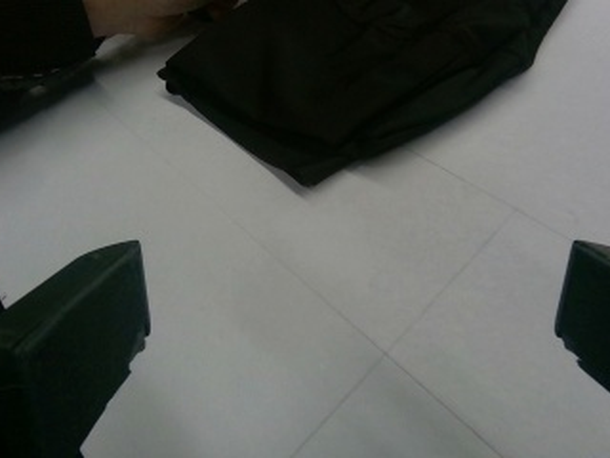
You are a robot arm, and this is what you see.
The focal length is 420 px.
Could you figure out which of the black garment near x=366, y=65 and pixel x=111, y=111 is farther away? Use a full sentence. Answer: Of the black garment near x=366, y=65 and pixel x=111, y=111, the more remote from the camera is pixel x=111, y=111.
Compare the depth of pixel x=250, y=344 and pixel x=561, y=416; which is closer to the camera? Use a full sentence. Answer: Checking pixel x=250, y=344 against pixel x=561, y=416, the one with less depth is pixel x=561, y=416.
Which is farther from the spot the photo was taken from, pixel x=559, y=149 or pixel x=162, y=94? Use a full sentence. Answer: In this photo, of pixel x=559, y=149 and pixel x=162, y=94, the more distant one is pixel x=162, y=94.
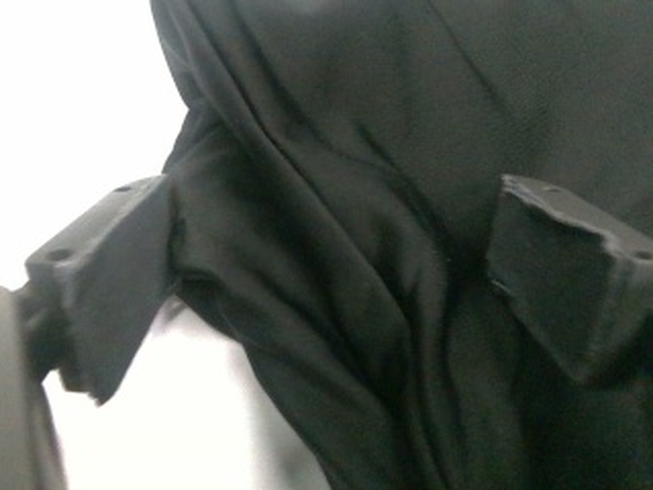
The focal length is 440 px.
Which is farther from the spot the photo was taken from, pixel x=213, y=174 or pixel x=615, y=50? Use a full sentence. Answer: In this photo, of pixel x=213, y=174 and pixel x=615, y=50, the more distant one is pixel x=615, y=50.
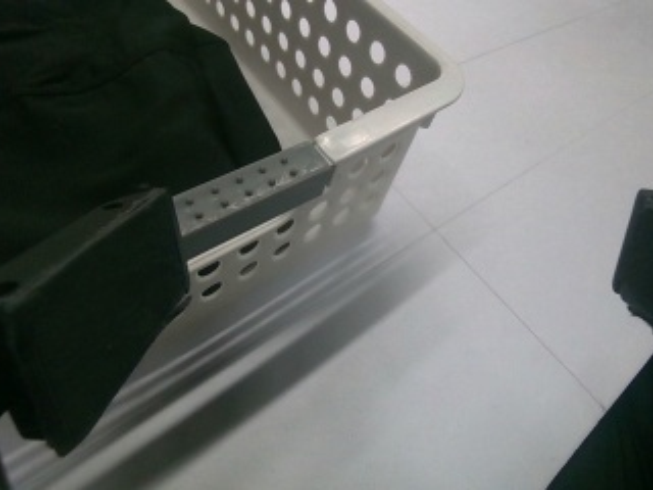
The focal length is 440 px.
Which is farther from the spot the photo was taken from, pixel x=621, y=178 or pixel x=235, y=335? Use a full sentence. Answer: In this photo, of pixel x=621, y=178 and pixel x=235, y=335, the more distant one is pixel x=621, y=178.
